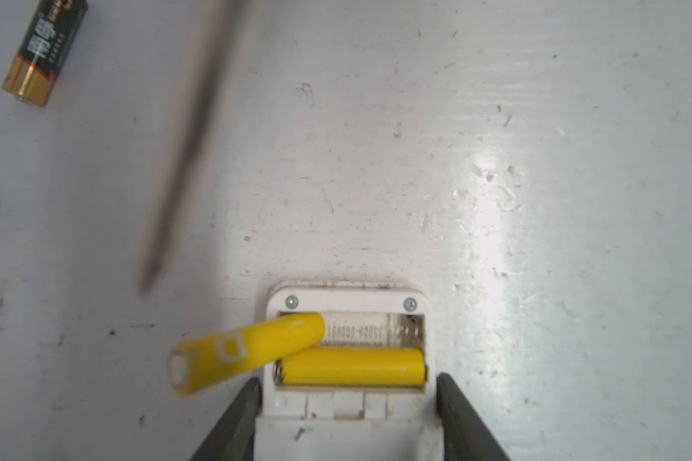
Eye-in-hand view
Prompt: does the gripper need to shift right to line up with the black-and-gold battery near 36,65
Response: no

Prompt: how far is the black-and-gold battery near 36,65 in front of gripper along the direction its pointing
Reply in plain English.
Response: The black-and-gold battery near 36,65: 54 mm.

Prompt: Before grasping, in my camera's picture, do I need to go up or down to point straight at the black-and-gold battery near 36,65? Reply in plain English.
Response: Camera frame says up.

